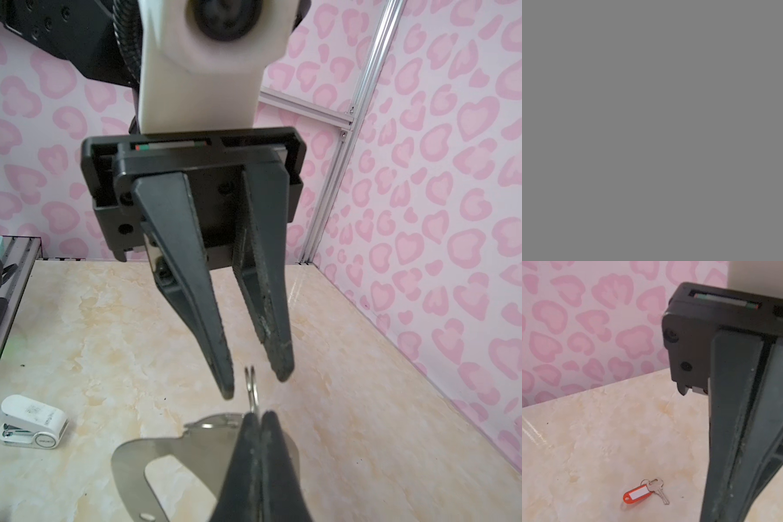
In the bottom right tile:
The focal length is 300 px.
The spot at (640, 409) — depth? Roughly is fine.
623 mm
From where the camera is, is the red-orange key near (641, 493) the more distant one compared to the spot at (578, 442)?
no
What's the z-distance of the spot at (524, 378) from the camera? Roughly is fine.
805 mm
